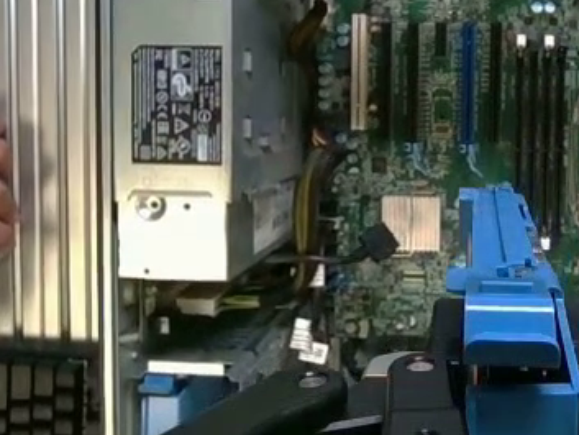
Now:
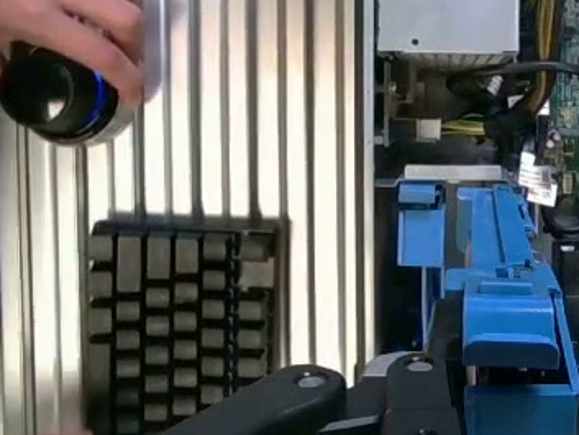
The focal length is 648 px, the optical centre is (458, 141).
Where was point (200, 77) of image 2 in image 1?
[67, 223]
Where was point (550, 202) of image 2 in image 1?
[321, 360]
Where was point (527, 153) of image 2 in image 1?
[302, 319]
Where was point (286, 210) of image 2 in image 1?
hidden
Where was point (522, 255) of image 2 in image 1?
on the gripper
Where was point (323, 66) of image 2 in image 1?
hidden
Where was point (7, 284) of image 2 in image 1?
out of view
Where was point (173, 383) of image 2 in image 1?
out of view
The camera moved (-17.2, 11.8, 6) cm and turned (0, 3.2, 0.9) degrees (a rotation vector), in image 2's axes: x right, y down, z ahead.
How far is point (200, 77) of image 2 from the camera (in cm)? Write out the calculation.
Same point in image 1: (67, 223)
Lens distortion: small
With the camera's turn undone = (67, 223) rotated by (0, -3.2, -0.9) degrees = (17, 233)
Parallax in x = 17 − 200 = -183 px
Pixels from centre = 17 − 458 = -441 px
Depth = (focal length × move right − pixels from centre × move ahead) ÷ parallax = (648 × (-17.2) − (-441) × 6) ÷ (-183) = (-11145.6 − (-2646)) ÷ (-183) = -8499.6 ÷ (-183) = 46.4 cm
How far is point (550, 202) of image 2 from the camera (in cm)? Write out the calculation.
Same point in image 1: (321, 360)
Lens distortion: small
With the camera's turn undone = (321, 360) rotated by (0, -3.2, -0.9) degrees = (286, 365)
Parallax in x = 286 − 550 = -264 px
Pixels from centre = 286 − 458 = -172 px
Depth = (focal length × move right − pixels from centre × move ahead) ÷ parallax = (648 × (-17.2) − (-172) × 6) ÷ (-264) = (-11145.6 − (-1032)) ÷ (-264) = -10113.6 ÷ (-264) = 38.3 cm
